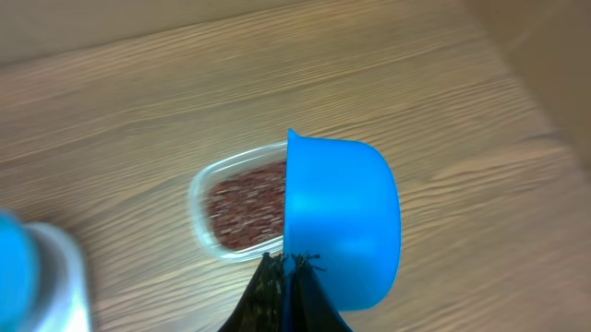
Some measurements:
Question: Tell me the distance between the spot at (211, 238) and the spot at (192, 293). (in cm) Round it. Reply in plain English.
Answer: About 10 centimetres.

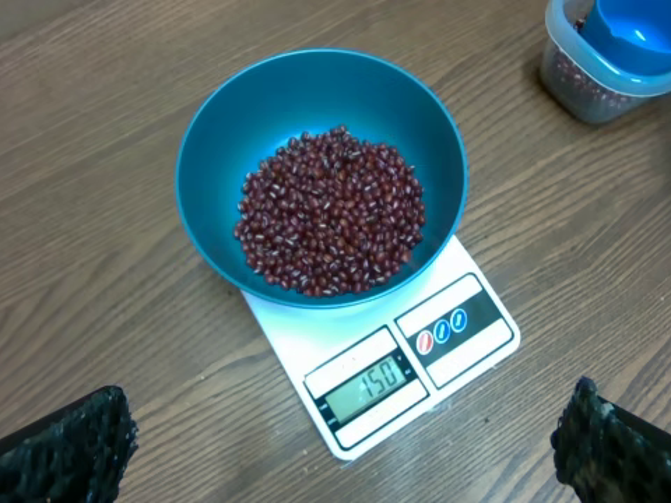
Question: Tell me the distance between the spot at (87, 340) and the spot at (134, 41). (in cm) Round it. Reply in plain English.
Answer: About 28 centimetres.

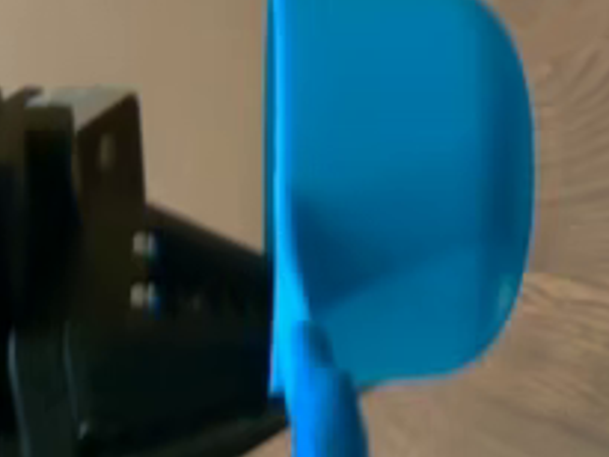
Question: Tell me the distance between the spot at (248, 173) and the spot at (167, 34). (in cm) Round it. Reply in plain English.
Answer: About 15 centimetres.

